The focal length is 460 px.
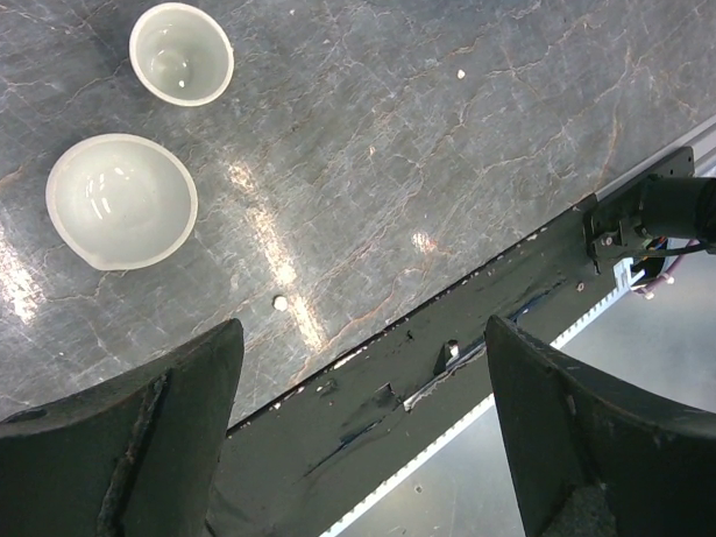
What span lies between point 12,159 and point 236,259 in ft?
0.387

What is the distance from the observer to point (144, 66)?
0.218m

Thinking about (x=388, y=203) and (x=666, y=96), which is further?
(x=666, y=96)

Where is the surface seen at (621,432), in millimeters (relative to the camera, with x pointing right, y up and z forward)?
(40, -25, 67)

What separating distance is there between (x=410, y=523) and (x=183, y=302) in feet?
0.894

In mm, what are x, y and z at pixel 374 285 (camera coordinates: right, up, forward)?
(12, -13, 331)

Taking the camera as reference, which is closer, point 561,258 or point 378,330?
point 378,330

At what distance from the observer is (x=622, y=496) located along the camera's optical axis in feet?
0.222

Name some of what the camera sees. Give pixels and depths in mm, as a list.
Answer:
- cup [182,53]: 241 mm
- wider white bulb bowl [121,199]: 226 mm

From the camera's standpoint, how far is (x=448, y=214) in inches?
14.00

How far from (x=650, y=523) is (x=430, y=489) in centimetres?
36.1

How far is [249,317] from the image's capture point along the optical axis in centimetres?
28.8

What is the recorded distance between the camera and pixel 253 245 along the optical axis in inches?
11.07

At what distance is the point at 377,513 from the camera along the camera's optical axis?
364 millimetres

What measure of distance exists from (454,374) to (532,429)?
0.286 meters

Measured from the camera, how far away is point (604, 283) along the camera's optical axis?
0.473 m

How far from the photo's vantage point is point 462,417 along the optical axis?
396mm

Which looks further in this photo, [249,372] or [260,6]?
[249,372]
